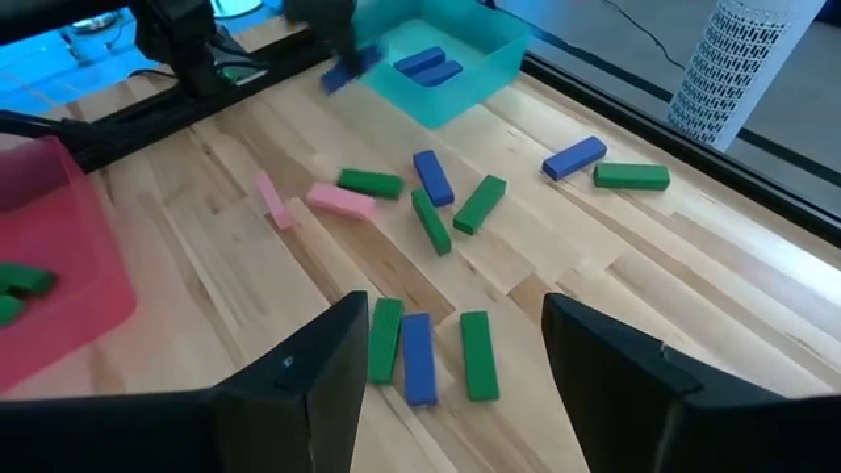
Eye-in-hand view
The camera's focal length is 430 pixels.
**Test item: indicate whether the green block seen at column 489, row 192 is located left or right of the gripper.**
right

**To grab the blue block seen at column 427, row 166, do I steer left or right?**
left

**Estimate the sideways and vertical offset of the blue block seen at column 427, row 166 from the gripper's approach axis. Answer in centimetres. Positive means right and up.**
[-1.3, -4.0]

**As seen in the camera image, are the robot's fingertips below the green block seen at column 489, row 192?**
yes

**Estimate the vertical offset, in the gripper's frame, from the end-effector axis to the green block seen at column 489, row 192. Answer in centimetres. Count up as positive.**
-6.1

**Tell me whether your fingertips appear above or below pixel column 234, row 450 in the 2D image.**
above

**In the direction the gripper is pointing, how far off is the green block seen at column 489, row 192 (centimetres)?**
35.3

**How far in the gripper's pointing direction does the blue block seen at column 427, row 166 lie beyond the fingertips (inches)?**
15.4

